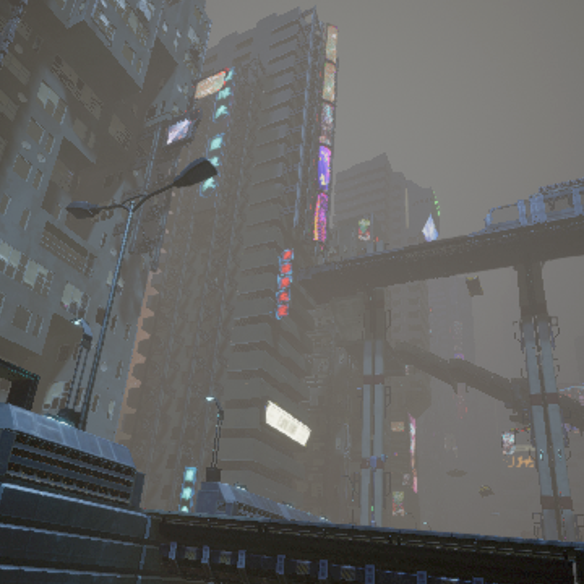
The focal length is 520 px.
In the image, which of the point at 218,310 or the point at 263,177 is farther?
the point at 263,177

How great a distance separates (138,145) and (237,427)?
2667 centimetres

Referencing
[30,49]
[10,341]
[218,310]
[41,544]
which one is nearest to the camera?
[41,544]

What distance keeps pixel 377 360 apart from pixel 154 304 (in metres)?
26.7

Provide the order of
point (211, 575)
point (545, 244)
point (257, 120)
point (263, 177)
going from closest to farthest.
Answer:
point (211, 575), point (545, 244), point (263, 177), point (257, 120)

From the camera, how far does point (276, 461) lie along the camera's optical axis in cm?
5038

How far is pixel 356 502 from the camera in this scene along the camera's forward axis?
2717 inches

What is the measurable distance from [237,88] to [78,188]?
3543 cm

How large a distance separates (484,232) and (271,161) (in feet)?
84.8

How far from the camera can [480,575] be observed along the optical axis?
517 inches

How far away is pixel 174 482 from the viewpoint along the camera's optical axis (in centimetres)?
4557

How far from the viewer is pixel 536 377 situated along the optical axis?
5031 cm

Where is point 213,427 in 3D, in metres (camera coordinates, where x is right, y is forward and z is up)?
(-7.89, 49.55, -13.48)

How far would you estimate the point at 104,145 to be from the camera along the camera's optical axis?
39847mm

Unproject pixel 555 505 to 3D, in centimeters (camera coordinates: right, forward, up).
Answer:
(2181, 4509, -1813)

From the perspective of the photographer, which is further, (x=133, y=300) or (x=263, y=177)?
(x=263, y=177)

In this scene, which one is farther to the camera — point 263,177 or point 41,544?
point 263,177

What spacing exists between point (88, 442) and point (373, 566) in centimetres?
927

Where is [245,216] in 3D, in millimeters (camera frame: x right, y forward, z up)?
(-5723, 61418, 8507)

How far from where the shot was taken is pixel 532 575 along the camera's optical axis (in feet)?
40.9

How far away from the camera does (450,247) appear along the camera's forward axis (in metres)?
53.9

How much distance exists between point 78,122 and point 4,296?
48.5 feet

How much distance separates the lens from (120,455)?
16648 mm
